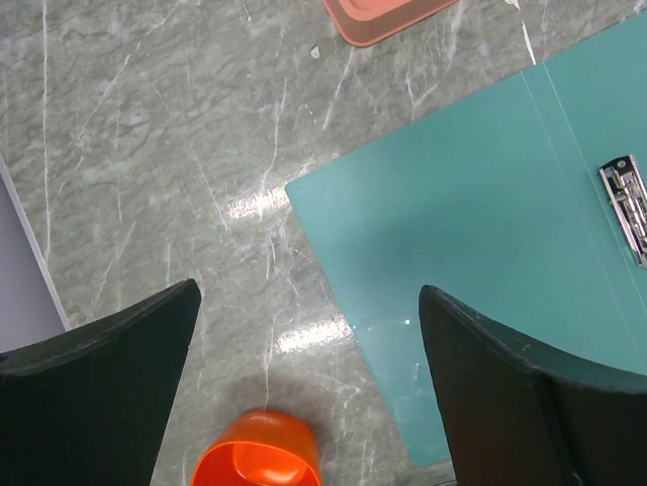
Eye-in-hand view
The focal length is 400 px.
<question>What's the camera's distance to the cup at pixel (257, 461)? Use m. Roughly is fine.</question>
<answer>About 0.40 metres</answer>
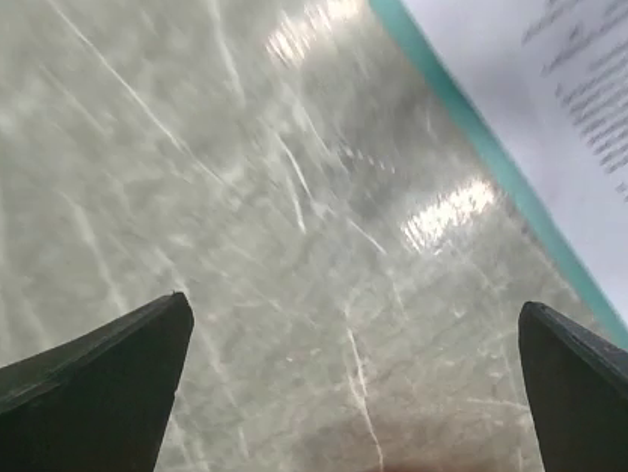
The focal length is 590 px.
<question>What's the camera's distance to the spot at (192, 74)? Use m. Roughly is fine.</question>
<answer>About 0.23 metres</answer>
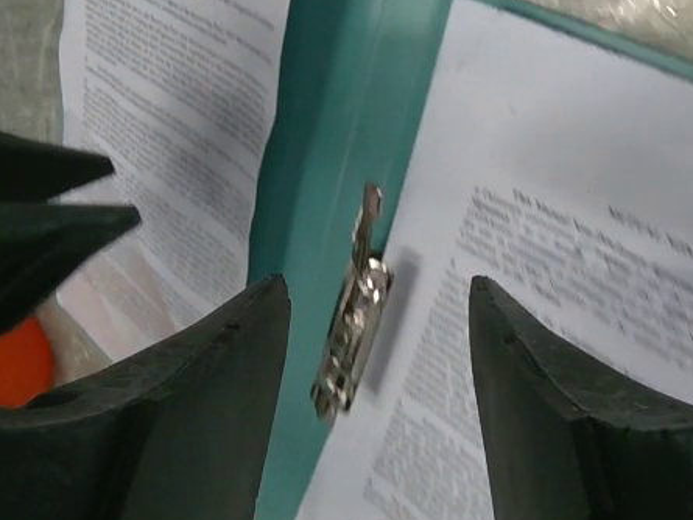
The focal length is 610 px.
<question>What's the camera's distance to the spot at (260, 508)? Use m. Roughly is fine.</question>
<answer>About 0.35 metres</answer>
